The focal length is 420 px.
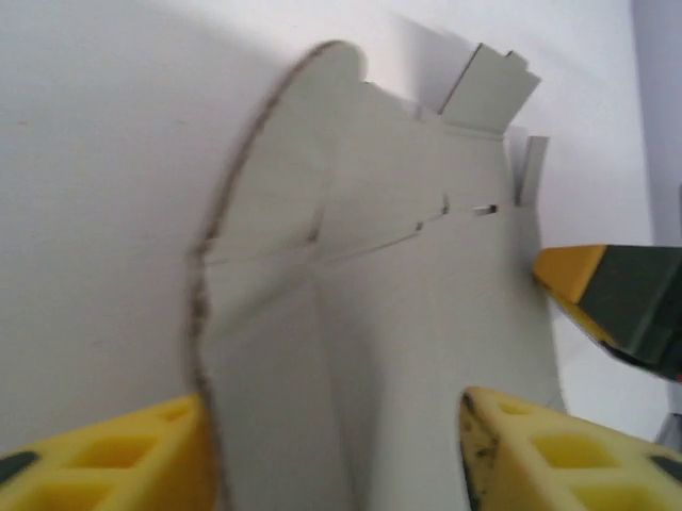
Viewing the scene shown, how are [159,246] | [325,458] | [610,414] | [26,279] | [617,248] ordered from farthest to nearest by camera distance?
[610,414], [617,248], [325,458], [159,246], [26,279]

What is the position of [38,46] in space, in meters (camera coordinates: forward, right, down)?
(0.103, -0.075, -0.052)

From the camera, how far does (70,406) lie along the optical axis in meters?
0.102

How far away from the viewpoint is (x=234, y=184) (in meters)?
0.138

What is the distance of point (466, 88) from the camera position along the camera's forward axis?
224 millimetres

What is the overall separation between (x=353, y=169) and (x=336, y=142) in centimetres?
1.4

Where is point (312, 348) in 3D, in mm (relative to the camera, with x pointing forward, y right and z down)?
(151, -9, 34)

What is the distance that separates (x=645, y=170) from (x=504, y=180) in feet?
1.476

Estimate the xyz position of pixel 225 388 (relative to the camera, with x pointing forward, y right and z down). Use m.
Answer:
(0.125, -0.033, 0.040)

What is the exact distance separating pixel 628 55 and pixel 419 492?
2.104 ft

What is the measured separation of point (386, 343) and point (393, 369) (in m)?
0.012

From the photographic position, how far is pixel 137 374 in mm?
113

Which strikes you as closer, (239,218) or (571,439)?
(571,439)

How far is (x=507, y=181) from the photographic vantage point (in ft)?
0.908

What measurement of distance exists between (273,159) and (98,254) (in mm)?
66

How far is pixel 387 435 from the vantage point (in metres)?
0.174

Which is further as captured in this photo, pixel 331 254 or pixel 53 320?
pixel 331 254

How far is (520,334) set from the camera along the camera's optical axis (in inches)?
10.71

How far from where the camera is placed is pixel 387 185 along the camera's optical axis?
191 mm

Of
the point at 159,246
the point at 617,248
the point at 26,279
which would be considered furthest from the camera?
the point at 617,248

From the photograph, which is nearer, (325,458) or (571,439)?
(571,439)

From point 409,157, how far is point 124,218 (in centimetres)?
13.6

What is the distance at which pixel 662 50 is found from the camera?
60.1cm
